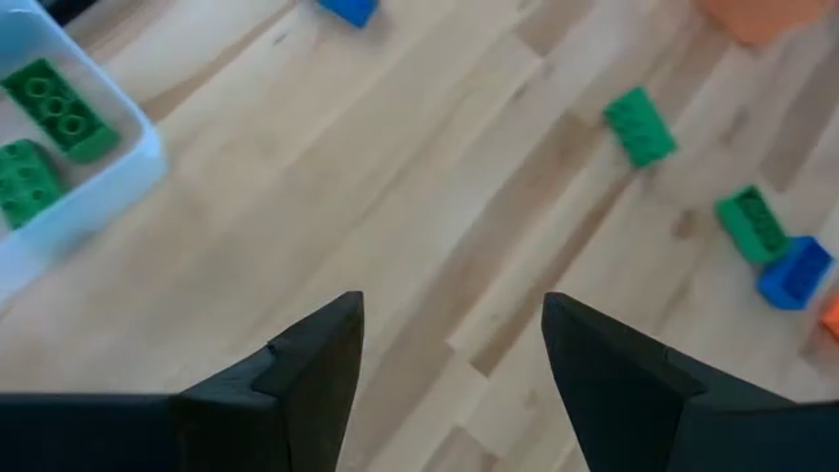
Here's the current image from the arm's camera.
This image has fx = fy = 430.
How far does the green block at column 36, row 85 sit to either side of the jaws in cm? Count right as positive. -26.5
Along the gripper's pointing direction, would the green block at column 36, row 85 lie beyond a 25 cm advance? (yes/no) No.
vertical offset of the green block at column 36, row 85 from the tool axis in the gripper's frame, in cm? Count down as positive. -5.6
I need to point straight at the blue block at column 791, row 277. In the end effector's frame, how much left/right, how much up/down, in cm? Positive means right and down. (31.4, 10.2)
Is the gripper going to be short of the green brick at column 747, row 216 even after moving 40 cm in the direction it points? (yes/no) No.
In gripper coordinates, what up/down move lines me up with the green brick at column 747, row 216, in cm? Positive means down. 5.2
